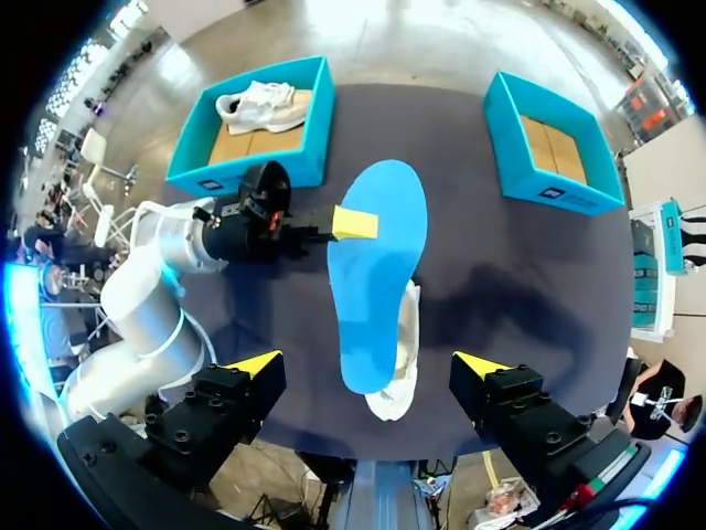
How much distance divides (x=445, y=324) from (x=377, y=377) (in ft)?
0.848

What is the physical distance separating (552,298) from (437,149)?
1.480 ft

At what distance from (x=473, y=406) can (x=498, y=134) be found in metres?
0.577

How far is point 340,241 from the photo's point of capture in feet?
0.686

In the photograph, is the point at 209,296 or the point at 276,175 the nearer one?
the point at 276,175

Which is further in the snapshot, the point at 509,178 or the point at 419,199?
the point at 509,178

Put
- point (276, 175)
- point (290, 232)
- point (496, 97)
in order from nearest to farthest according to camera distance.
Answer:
point (290, 232), point (276, 175), point (496, 97)

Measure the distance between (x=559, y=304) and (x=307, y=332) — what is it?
23.88 inches

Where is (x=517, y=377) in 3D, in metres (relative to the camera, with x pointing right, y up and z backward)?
(0.059, -0.042, -0.071)

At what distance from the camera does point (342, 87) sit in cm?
48.9

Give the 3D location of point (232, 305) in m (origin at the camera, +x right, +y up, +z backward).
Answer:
(-0.318, -0.079, -0.472)

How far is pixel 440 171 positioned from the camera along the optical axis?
462 mm

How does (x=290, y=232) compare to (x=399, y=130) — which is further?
(x=399, y=130)

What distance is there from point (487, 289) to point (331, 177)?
0.412 meters

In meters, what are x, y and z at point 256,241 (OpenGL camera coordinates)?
(-0.106, 0.029, -0.201)

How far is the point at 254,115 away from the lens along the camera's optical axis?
0.417 metres

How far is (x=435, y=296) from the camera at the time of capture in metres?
0.449

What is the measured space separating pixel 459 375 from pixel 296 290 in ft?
1.351

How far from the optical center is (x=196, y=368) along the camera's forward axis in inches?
9.29

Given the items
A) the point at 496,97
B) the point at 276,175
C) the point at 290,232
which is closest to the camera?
the point at 290,232

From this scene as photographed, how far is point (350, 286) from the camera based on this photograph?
21.0 centimetres

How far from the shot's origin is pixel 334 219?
0.626ft

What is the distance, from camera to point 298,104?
0.420m
